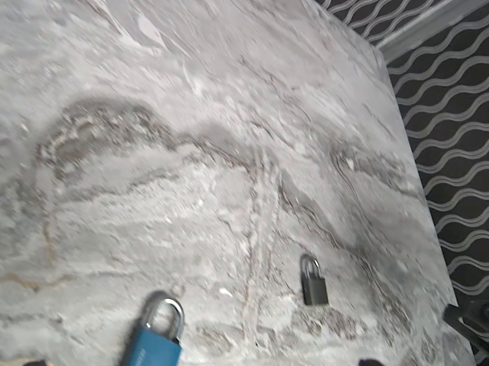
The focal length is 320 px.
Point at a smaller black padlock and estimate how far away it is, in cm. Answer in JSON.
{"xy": [312, 280], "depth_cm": 34.9}
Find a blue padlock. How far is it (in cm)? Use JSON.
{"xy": [150, 361], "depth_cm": 21.4}
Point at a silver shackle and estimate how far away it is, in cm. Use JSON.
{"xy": [165, 298], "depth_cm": 24.4}
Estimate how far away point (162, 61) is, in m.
0.32
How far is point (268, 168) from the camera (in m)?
0.37
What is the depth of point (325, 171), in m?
0.45
